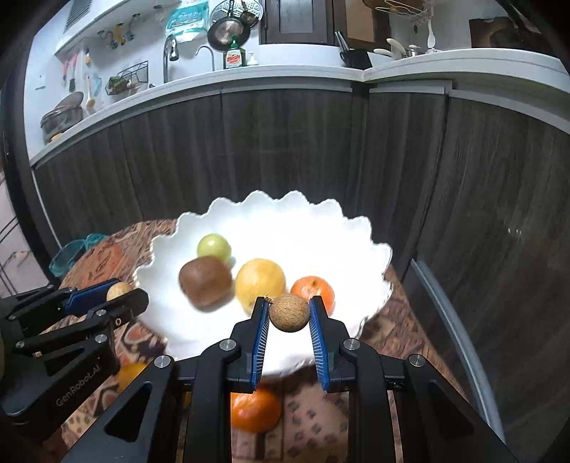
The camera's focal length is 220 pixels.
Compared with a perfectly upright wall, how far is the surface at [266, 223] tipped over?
46 degrees

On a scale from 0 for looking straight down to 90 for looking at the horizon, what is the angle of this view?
56 degrees

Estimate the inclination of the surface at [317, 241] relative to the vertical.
48 degrees

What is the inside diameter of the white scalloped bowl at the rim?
10.5 inches

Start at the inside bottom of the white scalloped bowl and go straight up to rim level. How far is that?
2.4 inches

